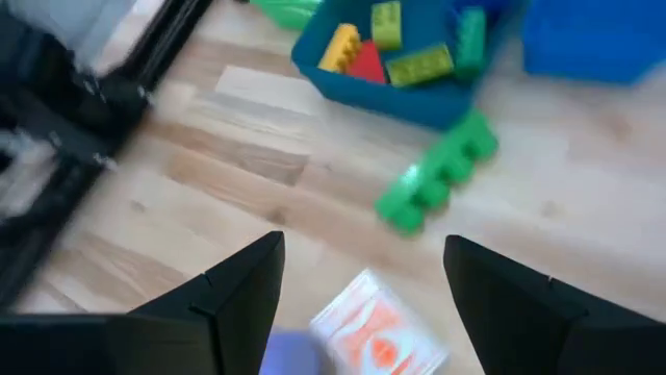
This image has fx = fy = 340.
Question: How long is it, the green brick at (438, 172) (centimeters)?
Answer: 12.3 cm

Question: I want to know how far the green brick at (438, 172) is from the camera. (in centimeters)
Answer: 29.6 cm

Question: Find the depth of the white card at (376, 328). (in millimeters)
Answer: 270 mm

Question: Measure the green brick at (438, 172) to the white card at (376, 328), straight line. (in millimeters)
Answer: 141 mm

